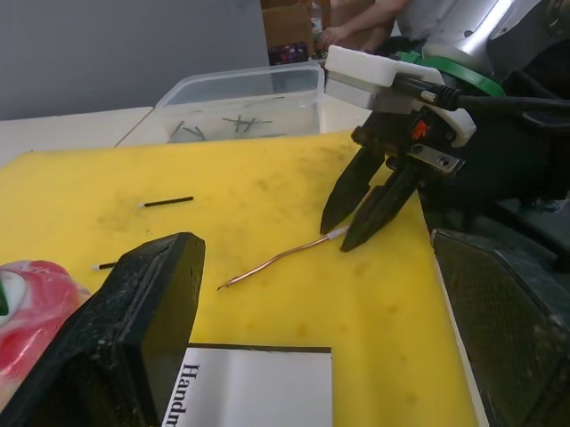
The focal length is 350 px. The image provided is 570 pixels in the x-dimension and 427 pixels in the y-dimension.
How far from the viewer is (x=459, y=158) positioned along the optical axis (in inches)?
8.39

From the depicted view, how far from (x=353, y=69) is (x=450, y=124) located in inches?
2.60

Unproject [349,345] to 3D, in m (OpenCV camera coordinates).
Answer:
(0.036, 0.075, 0.195)

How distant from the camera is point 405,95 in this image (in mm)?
188

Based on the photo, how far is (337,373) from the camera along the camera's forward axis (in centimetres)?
18.3

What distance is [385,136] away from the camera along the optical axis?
0.227 meters

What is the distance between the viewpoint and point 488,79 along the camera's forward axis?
210 millimetres

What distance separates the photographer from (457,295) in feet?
0.283

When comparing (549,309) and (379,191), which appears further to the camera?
(379,191)

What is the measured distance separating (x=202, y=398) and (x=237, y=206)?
174 mm

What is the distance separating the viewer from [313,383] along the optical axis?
172 mm

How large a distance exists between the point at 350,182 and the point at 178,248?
204mm

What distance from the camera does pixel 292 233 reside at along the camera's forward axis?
276 mm

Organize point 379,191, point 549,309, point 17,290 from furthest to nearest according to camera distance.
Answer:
point 379,191, point 17,290, point 549,309

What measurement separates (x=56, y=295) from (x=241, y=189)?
0.203m

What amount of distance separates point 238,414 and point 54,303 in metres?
0.096

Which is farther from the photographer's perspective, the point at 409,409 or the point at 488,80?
the point at 488,80

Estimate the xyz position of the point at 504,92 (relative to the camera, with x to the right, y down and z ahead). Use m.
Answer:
(0.134, -0.072, 0.213)

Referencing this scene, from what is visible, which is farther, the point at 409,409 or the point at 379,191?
the point at 379,191

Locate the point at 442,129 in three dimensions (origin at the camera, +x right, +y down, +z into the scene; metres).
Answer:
(0.095, -0.049, 0.212)

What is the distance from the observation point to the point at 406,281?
0.224 meters

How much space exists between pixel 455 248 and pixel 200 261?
67mm

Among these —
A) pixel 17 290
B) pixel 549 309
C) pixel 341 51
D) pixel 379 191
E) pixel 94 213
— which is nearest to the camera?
pixel 549 309
